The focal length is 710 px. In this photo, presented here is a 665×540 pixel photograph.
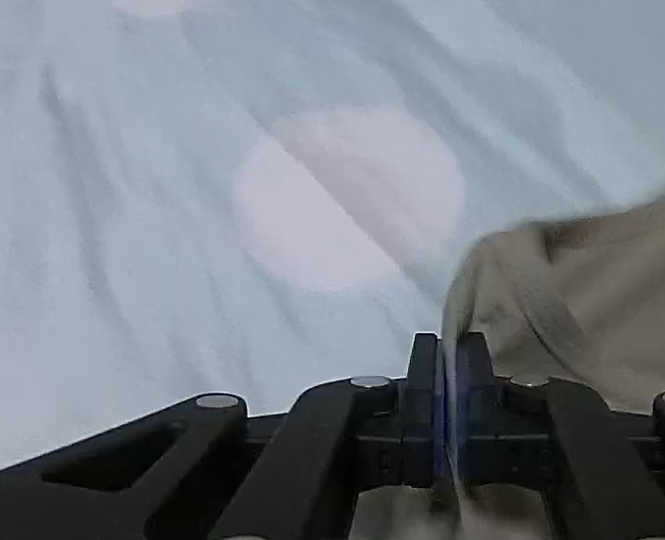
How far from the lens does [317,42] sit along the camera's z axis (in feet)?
0.80

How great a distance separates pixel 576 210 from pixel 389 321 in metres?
0.07

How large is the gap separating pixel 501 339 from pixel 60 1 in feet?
0.78

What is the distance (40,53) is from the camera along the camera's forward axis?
0.26 m

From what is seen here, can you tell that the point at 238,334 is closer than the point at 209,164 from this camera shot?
Yes

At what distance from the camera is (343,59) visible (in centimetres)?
24.0

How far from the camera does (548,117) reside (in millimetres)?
217

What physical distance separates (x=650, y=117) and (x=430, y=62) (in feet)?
0.26

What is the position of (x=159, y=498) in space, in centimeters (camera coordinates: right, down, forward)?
(-2.0, 2.6, 7.4)

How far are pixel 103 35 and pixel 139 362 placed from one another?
5.74 inches

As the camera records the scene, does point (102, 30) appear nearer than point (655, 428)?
No

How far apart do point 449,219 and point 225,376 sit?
7.6 centimetres

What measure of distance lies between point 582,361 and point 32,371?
0.472 feet

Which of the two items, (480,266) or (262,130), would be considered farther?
(262,130)

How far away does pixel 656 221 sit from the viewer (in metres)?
0.18

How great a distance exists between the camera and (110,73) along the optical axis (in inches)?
9.67

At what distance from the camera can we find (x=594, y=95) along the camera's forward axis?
22.1cm

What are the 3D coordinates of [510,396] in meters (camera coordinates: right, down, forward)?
(0.028, 0.021, 0.109)

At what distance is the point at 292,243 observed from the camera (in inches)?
7.71

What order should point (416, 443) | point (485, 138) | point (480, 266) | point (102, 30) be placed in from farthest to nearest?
point (102, 30)
point (485, 138)
point (480, 266)
point (416, 443)

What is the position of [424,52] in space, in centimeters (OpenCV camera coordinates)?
(3.2, -7.7, 23.9)

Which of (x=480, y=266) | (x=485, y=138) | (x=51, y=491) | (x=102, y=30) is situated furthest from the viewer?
(x=102, y=30)

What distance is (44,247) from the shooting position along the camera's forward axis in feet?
0.67
